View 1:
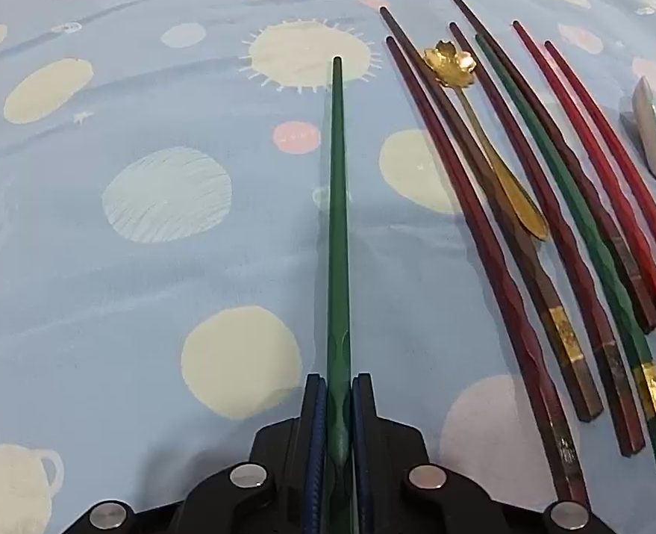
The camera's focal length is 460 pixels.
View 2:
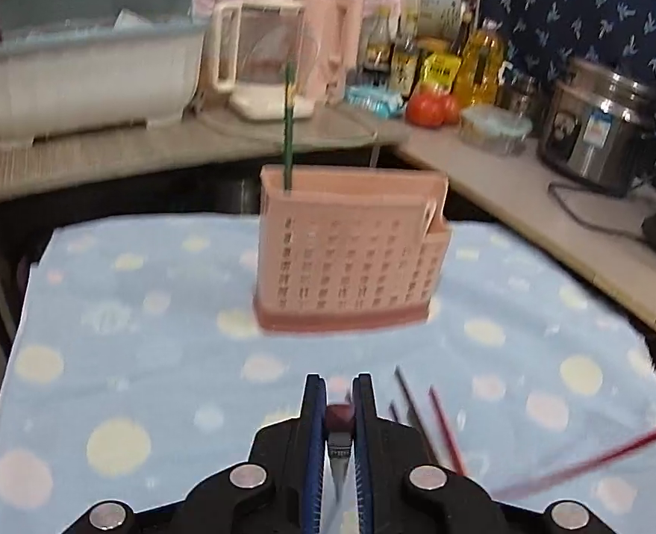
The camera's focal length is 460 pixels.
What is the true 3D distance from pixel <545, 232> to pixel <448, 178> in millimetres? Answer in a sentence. It comes to 203 millimetres.
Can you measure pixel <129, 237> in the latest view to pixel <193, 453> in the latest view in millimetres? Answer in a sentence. I get 323 millimetres.
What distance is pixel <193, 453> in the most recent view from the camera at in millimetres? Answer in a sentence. It's roughly 314 millimetres from the lens.
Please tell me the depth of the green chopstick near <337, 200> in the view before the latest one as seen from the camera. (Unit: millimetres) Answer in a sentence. The depth is 161 millimetres.
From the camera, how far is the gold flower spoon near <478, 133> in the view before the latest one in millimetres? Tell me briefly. About 190 millimetres from the camera.
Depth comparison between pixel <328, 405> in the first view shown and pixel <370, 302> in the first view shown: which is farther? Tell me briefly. Pixel <370, 302> in the first view shown, I'd say.
